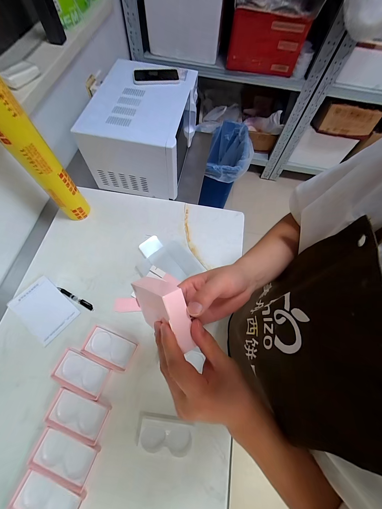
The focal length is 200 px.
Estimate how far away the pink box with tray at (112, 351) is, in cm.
58.8
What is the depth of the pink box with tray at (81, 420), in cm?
52.3
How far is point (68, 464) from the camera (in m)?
0.480
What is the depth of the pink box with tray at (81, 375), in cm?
56.0
